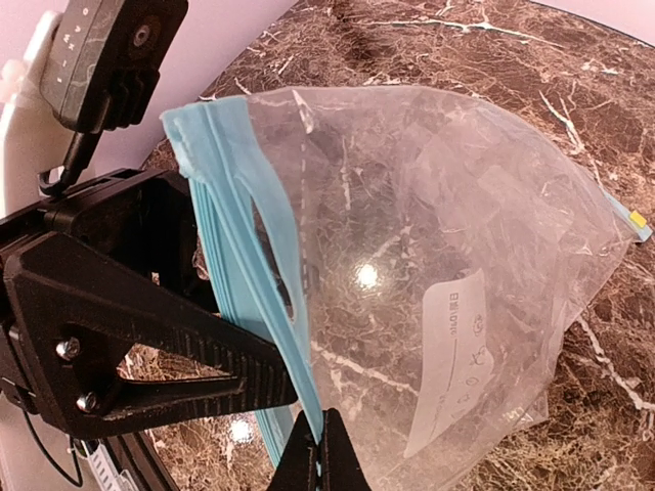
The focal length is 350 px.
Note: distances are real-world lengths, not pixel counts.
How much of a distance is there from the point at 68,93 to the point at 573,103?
37.7 cm

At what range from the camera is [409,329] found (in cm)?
25.2

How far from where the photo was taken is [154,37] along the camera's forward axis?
88 millimetres

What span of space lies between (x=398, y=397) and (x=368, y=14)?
0.484 m

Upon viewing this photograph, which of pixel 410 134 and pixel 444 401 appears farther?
pixel 410 134

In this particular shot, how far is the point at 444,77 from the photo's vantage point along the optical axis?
0.330m

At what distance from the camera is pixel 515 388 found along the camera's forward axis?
0.669ft

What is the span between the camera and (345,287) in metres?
0.283

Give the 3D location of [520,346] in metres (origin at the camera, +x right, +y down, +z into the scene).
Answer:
(0.143, 0.071, 0.214)

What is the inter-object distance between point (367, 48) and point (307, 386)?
16.89 inches

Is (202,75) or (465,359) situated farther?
(202,75)

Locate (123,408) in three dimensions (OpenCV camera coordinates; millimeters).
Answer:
(-56, 47, 83)

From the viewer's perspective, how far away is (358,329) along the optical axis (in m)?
0.266

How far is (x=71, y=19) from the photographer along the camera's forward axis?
0.210 feet

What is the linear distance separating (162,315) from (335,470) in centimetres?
5.3

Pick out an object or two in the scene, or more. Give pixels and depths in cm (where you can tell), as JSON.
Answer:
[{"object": "blue zipper strip", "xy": [230, 215]}, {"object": "white label", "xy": [450, 358], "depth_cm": 23.2}]

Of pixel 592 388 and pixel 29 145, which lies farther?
pixel 592 388

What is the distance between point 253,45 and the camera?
51.8 centimetres
